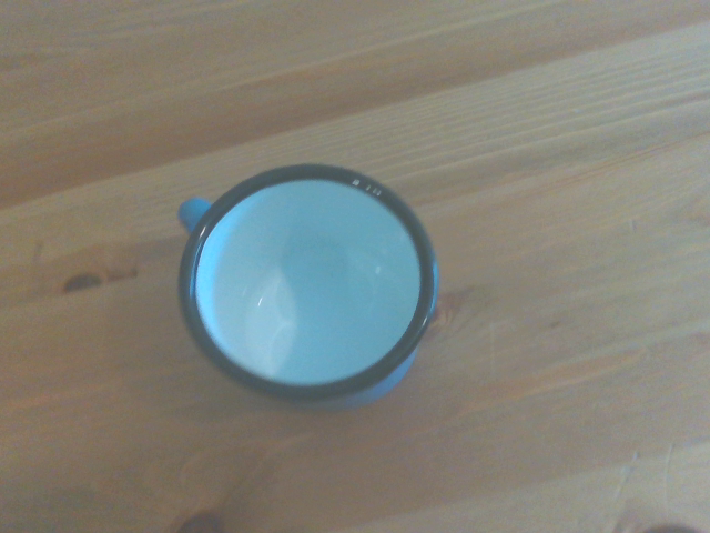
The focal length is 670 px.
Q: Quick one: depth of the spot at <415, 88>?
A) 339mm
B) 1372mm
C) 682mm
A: A
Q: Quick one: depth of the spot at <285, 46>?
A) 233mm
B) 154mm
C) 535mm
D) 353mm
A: D
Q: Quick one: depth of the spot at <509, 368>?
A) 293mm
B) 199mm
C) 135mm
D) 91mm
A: A
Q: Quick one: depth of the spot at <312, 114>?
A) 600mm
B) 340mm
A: B
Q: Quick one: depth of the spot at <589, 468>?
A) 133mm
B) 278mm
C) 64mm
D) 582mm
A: B
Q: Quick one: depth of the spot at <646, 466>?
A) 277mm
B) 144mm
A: A
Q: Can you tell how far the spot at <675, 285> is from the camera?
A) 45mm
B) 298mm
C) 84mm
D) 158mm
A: B
